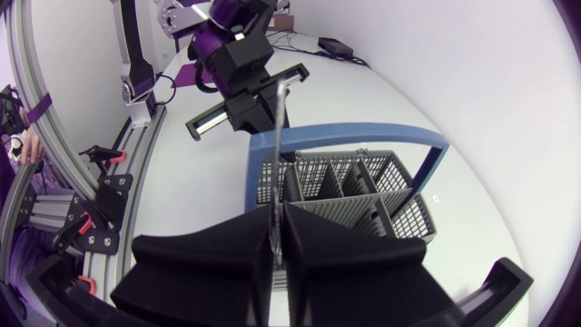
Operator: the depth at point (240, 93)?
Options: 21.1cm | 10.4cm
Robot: 21.1cm
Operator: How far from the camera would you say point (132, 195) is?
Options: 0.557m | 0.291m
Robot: 0.291m
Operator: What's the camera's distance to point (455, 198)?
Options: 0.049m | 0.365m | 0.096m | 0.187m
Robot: 0.365m
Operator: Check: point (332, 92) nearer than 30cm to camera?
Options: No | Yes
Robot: No
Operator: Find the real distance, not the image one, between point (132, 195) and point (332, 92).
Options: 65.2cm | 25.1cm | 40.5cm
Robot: 65.2cm
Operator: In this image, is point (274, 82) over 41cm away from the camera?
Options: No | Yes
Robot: No
